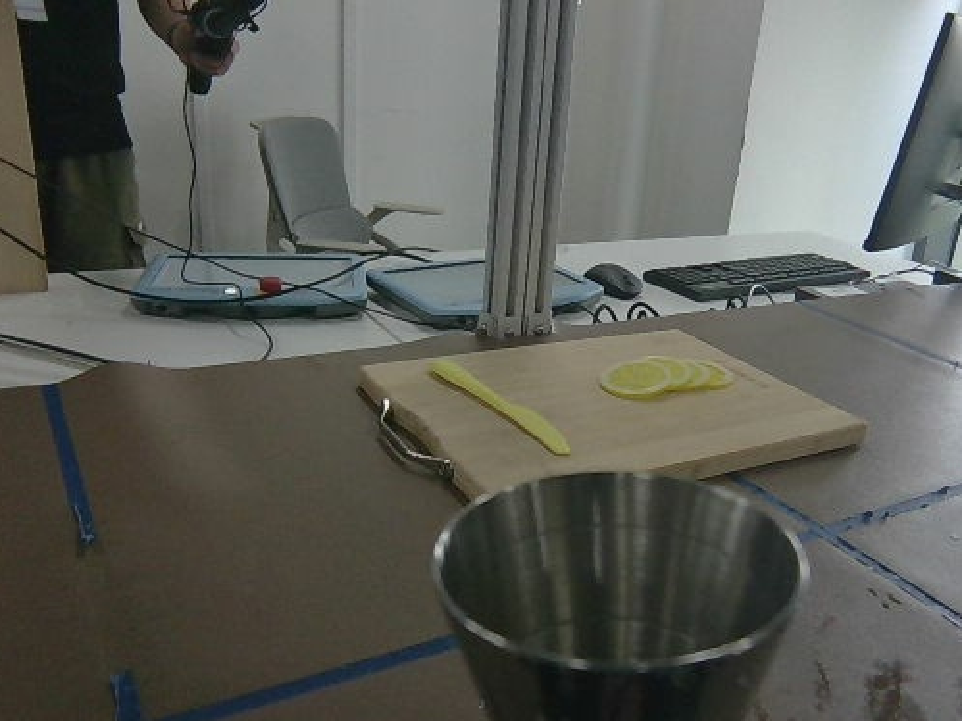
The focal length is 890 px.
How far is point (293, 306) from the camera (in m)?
1.16
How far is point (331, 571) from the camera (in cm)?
48.1
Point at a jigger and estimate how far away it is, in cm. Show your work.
Position in the image: (624, 698)
Edges: (462, 650), (772, 650)
Size in the image = 772 − 462 = 310 px
Actual size ≈ 5.9 cm
Depth = focal length × actual size ÷ size in the image = 890 × 5.9 ÷ 310 = 16.9 cm
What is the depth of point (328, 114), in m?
2.62
